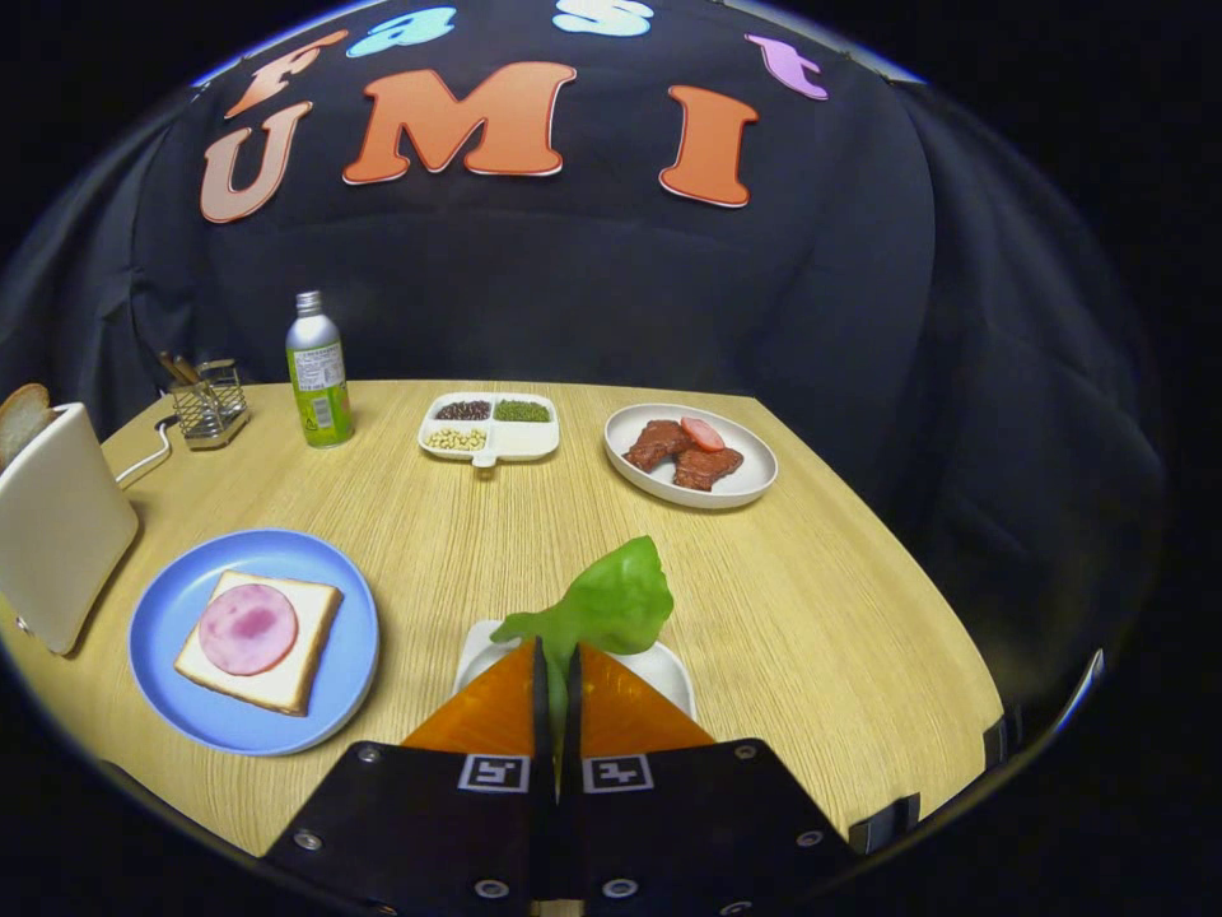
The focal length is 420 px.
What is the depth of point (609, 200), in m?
0.510
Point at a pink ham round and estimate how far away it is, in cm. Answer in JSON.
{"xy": [247, 622], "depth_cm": 19.7}
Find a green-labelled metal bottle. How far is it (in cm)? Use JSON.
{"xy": [315, 335], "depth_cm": 36.4}
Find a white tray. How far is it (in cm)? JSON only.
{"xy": [525, 441], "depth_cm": 46.1}
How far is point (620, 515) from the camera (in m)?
0.383
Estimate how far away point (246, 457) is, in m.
0.401
